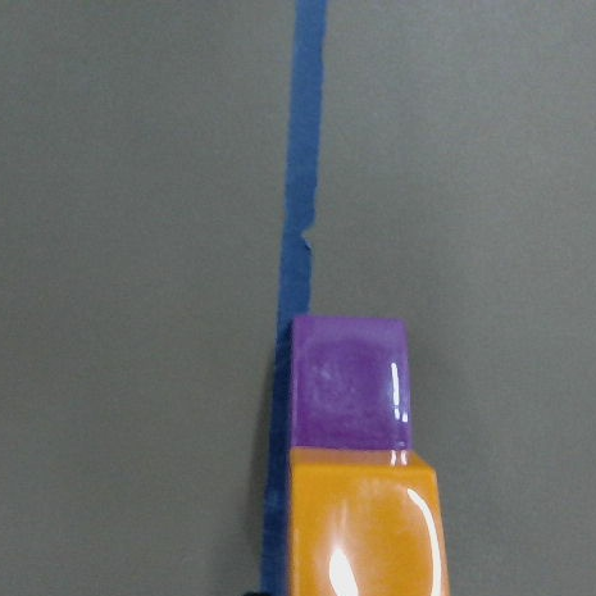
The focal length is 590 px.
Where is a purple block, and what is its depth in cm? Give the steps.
Location: (350, 362)
Edge pixels: (291, 382), (408, 382)
Size in the image = 408 - 291 = 117 px
True size ≈ 3.3 cm
Distance from the camera = focal length * true size / size in the image = 590 * 3.3 / 117 = 16.6 cm
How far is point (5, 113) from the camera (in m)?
0.182
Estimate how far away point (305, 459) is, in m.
0.135
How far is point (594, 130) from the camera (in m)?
0.186
